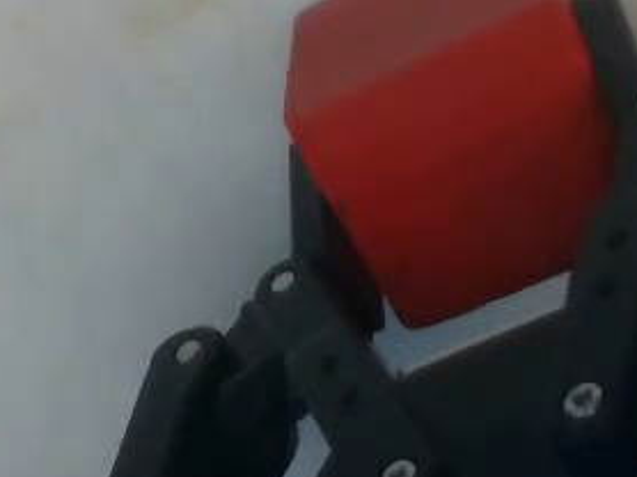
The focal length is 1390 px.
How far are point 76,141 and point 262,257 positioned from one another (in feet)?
0.158

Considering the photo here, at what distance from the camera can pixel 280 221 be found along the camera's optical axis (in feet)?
1.003

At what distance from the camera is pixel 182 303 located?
0.317 meters

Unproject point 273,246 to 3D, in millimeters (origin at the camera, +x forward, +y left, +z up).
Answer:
(309, 10, -2)

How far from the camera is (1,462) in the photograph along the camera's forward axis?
0.341m

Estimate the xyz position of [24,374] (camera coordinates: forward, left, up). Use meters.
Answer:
(0.327, 0.070, -0.032)

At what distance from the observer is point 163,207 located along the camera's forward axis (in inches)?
12.00

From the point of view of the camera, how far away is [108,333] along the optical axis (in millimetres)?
321

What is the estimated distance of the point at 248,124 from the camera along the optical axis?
0.294 metres

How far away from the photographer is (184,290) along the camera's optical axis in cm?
31.5

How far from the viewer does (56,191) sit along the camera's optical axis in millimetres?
303

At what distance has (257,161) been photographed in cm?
29.9

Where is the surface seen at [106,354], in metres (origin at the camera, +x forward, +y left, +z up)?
(0.324, 0.050, -0.027)
